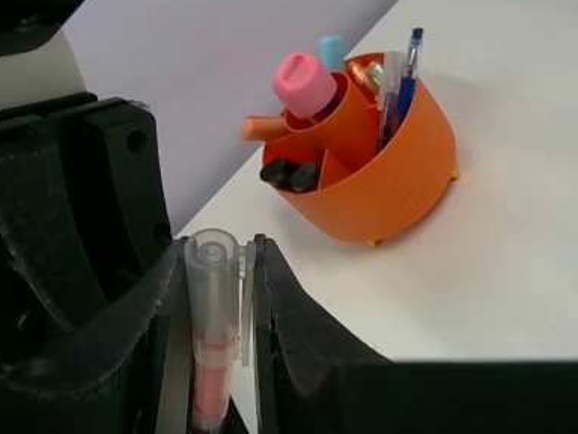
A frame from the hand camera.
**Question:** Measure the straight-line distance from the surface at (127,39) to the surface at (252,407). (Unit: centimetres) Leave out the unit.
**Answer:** 39.4

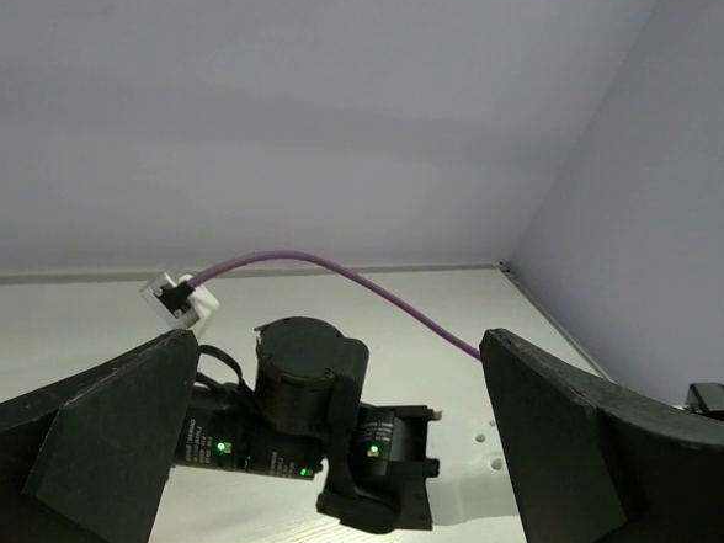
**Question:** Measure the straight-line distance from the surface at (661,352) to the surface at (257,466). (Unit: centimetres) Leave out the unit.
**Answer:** 78.8

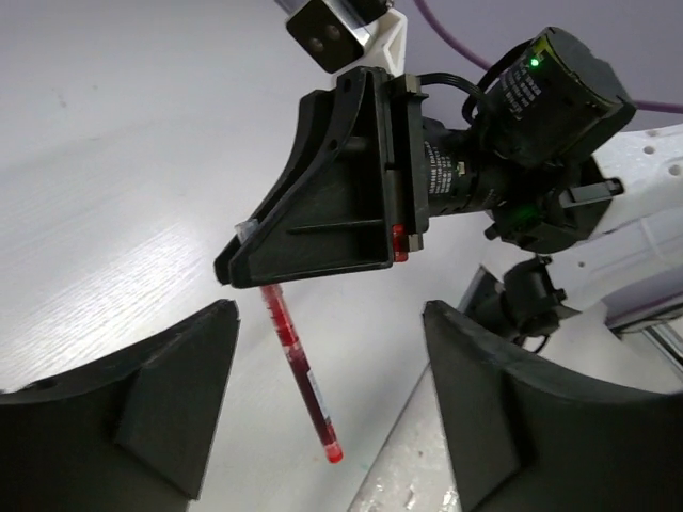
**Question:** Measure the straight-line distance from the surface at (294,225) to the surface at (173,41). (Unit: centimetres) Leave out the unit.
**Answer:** 51.0

